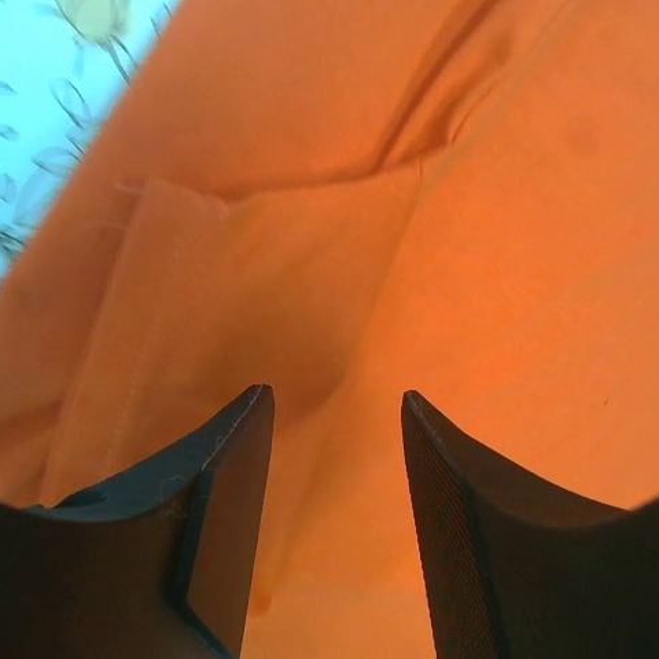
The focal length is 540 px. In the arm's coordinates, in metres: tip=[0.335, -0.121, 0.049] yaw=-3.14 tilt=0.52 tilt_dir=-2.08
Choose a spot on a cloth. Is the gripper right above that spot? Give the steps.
Cloth: at (508, 209)
Going straight down, the gripper lands at: (312, 358)
Gap right in the picture ≈ 0.070 m
Gap up in the picture ≈ 0.042 m
Picture right, in the arm's axes = (cos(yaw), sin(yaw)) = (cos(-3.14), sin(-3.14)) = (-1.000, -0.002)
Picture up, in the arm's axes = (-sin(yaw), cos(yaw)) = (0.002, -1.000)
Move = gap right * picture right + gap up * picture up = 0.070 * (-1.000, -0.002) + 0.042 * (0.002, -1.000) = (-0.070, -0.042) m
New position = tip + move = (0.335, -0.121) + (-0.070, -0.042) = (0.265, -0.163) m
Distance to move = sqrt((-0.070)^2 + (-0.042)^2) = 0.082 m
Lined up (within 0.02 m)? 0.082 >= 0.02, so no
